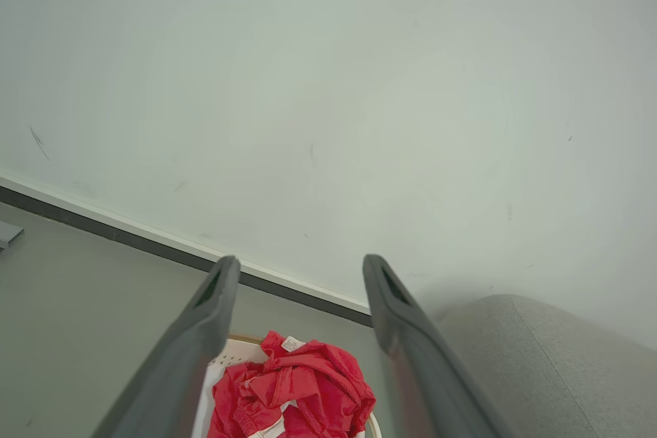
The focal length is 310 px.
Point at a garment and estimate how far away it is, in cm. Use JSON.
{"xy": [294, 401], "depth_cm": 43.6}
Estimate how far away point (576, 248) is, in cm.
67.8
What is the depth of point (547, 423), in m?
0.425
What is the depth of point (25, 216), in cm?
62.5
